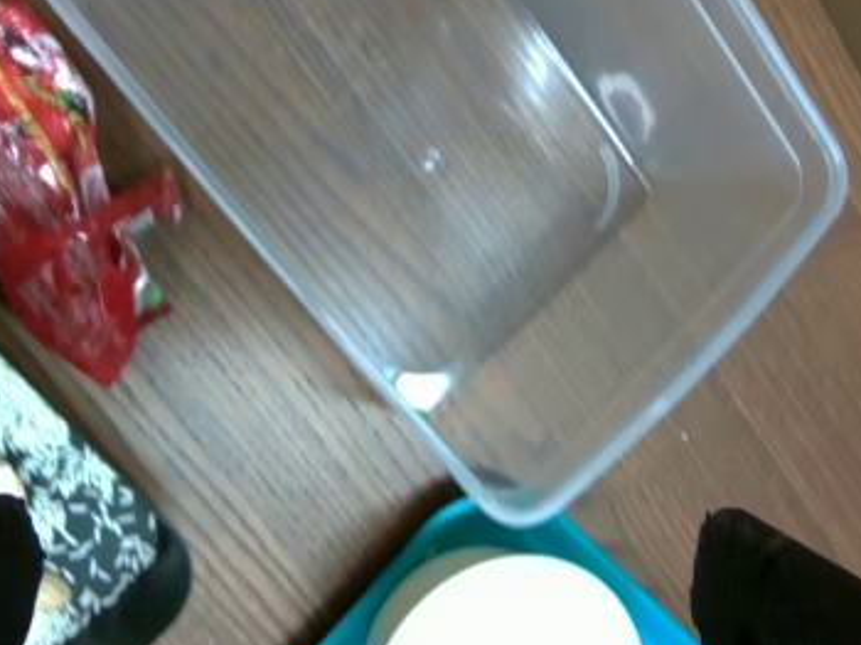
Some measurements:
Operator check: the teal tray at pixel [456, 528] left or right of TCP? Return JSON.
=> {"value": "right"}
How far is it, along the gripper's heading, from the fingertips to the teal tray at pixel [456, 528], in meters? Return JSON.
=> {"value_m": 0.189}
